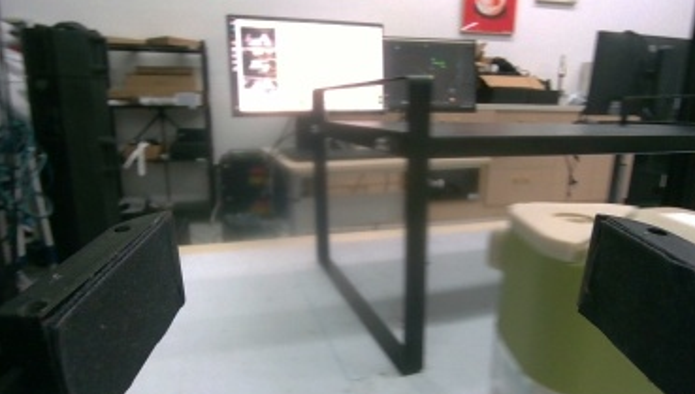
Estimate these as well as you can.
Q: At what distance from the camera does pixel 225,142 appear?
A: 9.9 feet
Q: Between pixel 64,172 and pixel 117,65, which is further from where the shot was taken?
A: Pixel 117,65
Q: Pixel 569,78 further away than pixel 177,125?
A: Yes
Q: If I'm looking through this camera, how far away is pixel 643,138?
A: 0.9 feet
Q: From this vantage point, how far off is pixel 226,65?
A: 9.5 feet
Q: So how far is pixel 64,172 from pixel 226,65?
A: 4.4 feet
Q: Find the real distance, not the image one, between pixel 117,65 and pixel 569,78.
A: 11.5 feet
